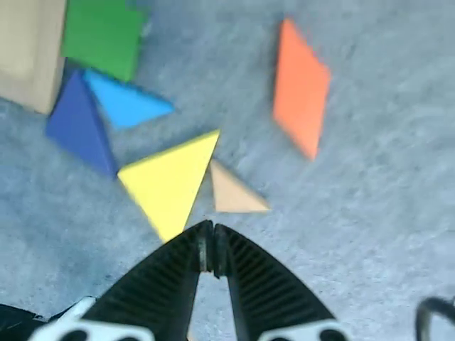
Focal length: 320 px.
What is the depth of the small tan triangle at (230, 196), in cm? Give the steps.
True size ≈ 2.5 cm
Opposite edges: (218, 212), (242, 182)
Size in the image = √((242 − 218)² + (212 − 182)²) = 38 px
Depth = focal length × true size ÷ size in the image = 320 × 2.5 ÷ 38 = 21.1 cm
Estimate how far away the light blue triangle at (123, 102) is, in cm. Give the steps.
True size ≈ 2.5 cm
Opposite edges: (113, 125), (131, 85)
Size in the image = √((131 − 113)² + (125 − 85)²) = 44 px
Depth = focal length × true size ÷ size in the image = 320 × 2.5 ÷ 44 = 18.2 cm
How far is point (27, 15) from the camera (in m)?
0.164
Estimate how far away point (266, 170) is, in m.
0.197
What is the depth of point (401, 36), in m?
0.159
